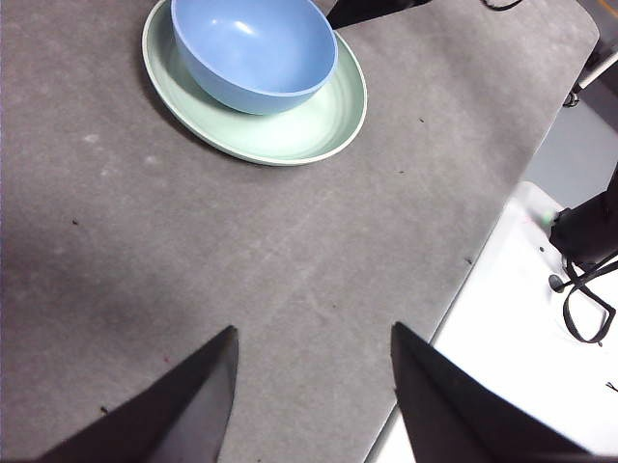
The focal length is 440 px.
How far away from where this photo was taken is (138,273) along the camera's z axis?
29.8cm

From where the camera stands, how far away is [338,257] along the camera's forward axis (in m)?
0.36

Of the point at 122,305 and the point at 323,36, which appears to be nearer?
the point at 122,305

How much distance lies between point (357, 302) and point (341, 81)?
0.728ft

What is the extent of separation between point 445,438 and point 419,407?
0.01 metres

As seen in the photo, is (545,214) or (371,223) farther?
(545,214)

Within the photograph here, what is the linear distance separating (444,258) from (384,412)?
15.4 centimetres

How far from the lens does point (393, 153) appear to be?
44.0 cm

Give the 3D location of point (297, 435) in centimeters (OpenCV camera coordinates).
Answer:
(-1.2, 13.7, 29.5)

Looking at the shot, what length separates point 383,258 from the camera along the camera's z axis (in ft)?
1.25

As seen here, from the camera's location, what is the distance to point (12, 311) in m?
0.26

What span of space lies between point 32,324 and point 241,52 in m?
0.29

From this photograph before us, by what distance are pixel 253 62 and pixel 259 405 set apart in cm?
30.2

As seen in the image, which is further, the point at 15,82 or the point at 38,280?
the point at 15,82

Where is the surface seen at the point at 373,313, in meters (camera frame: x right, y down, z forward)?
(0.046, 0.066, 0.355)

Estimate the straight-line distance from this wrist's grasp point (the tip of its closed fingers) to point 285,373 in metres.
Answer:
0.20

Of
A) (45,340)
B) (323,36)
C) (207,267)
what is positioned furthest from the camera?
(323,36)

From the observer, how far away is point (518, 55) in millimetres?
611

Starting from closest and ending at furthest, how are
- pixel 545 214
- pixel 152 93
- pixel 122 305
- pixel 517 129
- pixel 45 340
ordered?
pixel 45 340
pixel 122 305
pixel 152 93
pixel 545 214
pixel 517 129

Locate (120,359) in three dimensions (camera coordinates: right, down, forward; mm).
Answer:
(-121, 79, 273)

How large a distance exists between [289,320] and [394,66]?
1.071 feet

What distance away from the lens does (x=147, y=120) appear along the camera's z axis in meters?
0.35

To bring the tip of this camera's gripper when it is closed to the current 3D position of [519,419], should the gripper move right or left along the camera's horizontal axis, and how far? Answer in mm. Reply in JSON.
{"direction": "right", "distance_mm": 34}

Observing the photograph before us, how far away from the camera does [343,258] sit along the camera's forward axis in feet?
1.20

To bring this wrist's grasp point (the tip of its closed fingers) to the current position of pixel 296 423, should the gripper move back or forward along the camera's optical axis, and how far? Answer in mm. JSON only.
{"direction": "forward", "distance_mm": 175}

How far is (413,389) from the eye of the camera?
0.10 m

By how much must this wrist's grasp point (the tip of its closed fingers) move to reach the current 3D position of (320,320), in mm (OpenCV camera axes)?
(2, 38, 212)
